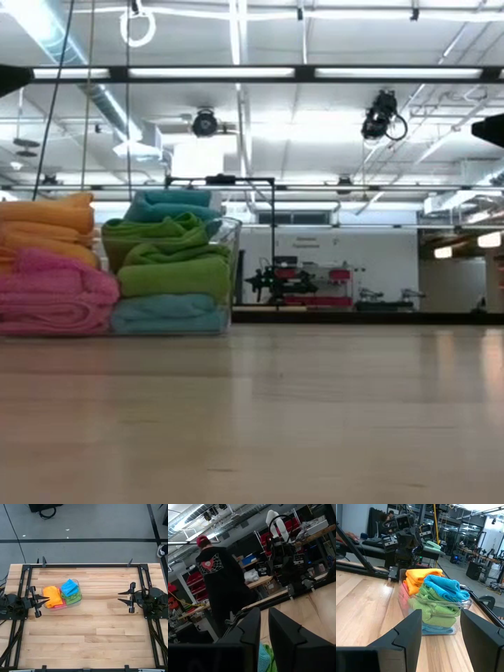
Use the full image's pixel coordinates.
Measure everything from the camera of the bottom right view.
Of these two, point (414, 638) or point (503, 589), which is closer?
point (414, 638)

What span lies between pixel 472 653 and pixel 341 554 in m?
1.009

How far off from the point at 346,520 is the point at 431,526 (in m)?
5.306

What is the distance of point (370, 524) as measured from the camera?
496.2cm

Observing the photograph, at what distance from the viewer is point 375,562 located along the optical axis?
3.585 ft

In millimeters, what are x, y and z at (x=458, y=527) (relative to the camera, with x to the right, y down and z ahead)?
(1409, -2175, 5409)

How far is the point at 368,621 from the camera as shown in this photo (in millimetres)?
400

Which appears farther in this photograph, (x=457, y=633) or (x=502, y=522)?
(x=502, y=522)

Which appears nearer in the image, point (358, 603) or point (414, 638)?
point (414, 638)

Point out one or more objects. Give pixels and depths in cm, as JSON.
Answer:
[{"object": "tub", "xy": [435, 604], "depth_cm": 37.0}]

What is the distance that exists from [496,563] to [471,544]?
1347mm

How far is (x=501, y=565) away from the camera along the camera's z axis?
439.7cm

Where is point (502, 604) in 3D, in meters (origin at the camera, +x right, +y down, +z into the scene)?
(1.973, 0.397, 3.513)

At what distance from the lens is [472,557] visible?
553.9 cm

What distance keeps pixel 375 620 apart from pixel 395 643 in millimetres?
370

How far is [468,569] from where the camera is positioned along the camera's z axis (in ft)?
17.453

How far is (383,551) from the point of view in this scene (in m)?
1.087

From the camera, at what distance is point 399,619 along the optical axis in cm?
43.7
